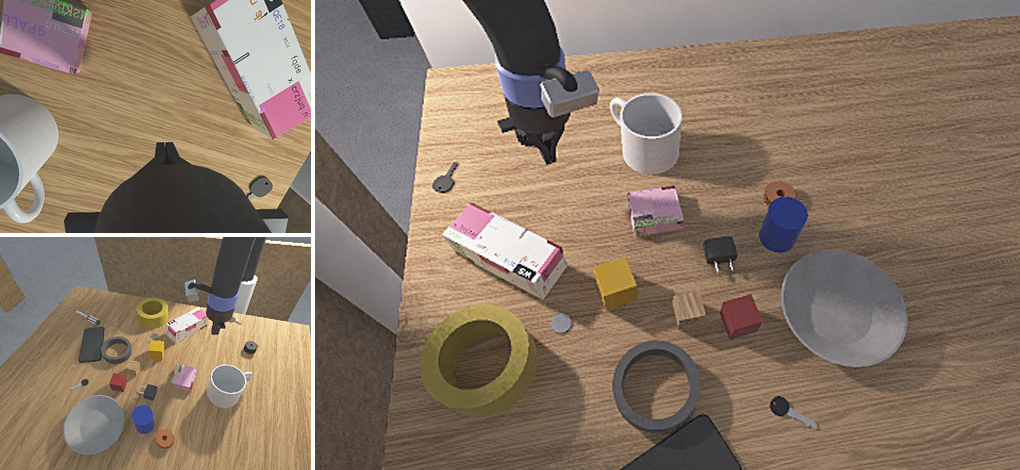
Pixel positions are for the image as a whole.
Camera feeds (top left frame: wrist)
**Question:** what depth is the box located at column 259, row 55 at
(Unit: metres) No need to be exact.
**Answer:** 0.18 metres.

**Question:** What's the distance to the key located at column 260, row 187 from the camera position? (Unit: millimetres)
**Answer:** 278 millimetres.

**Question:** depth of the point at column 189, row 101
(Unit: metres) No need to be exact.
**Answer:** 0.24 metres.

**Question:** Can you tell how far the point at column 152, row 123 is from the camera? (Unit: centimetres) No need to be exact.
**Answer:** 24 centimetres.

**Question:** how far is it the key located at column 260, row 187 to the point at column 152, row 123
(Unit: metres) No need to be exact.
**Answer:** 0.17 metres.

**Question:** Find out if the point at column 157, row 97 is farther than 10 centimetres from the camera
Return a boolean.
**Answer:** True

